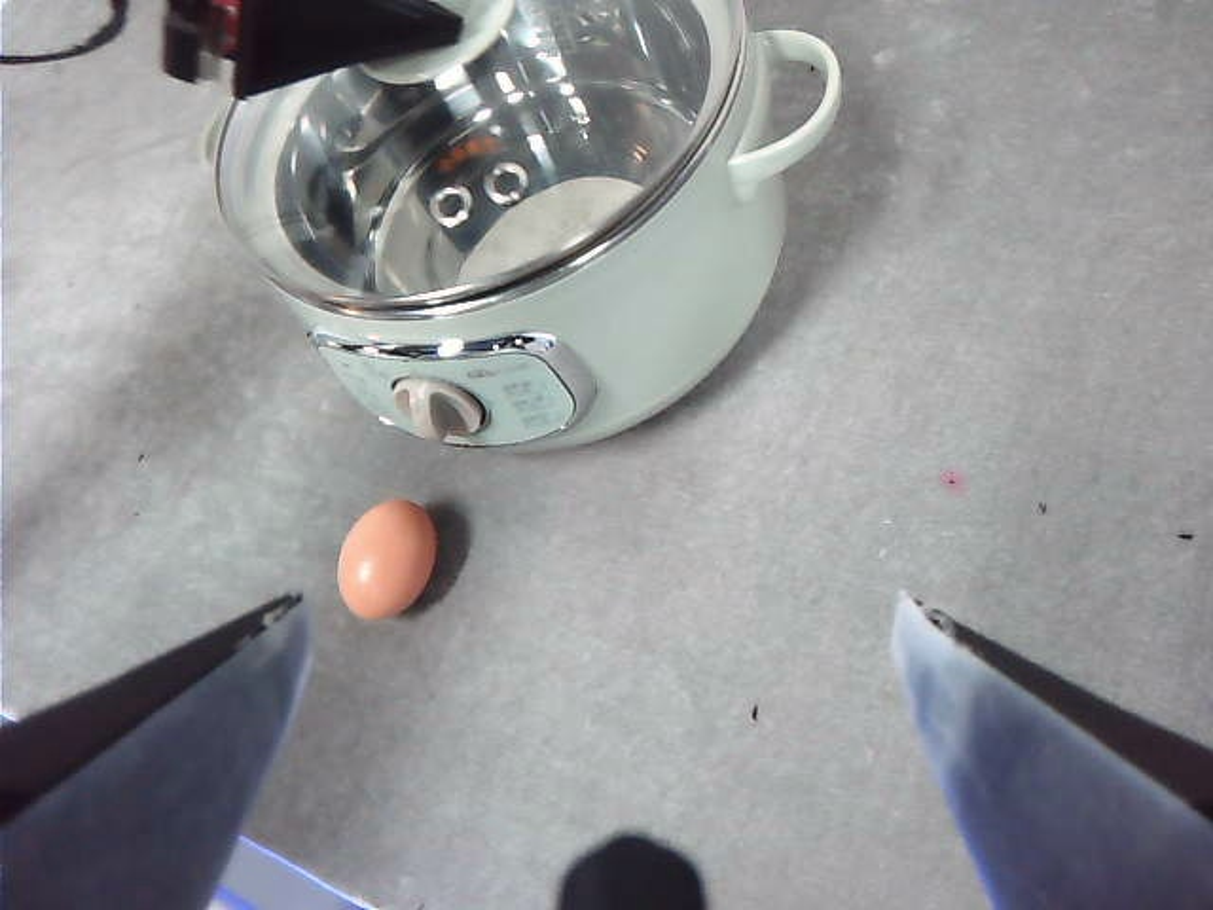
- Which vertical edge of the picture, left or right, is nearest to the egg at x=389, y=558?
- left
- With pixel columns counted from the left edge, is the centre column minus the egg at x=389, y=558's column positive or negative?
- positive
